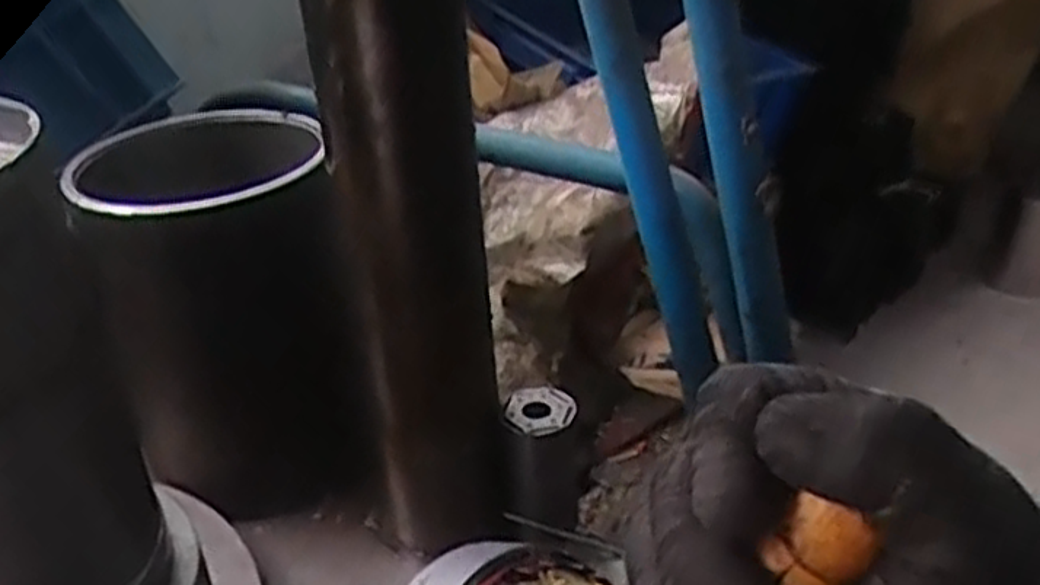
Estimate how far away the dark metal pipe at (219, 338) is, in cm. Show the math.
Edge pixels: (182, 116), (256, 520)
Physical size: about 22.5 cm
Size in the image = sqrt((256 - 182)^2 + (520 - 116)^2) = 411 px
Focal length: about 1010 px
Distance from the camera = focal length * physical size / size in the image = 1010 * 22.5 / 411 = 55.3 cm
